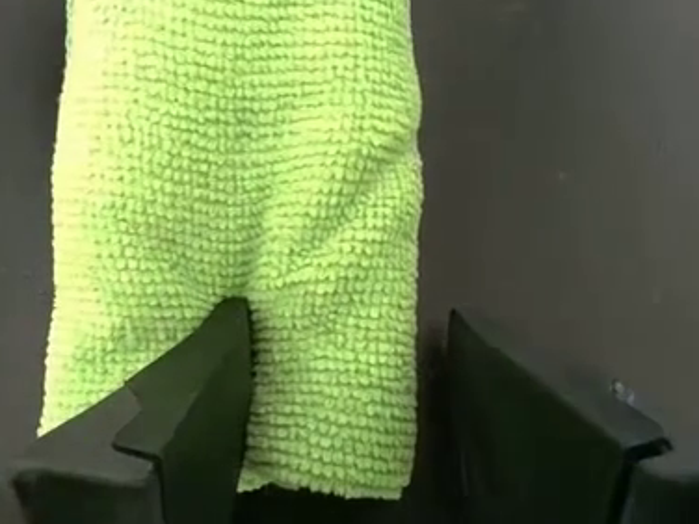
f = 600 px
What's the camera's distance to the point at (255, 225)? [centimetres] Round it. Roughly 10 centimetres.
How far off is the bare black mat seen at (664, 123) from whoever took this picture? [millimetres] It's about 131 millimetres away.
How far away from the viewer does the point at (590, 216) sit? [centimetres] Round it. Roughly 12 centimetres from the viewpoint.
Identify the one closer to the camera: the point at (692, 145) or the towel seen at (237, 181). The towel seen at (237, 181) is nearer.
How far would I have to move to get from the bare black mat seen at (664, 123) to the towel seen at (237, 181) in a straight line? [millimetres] I get 92 millimetres.
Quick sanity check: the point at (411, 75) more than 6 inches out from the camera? no
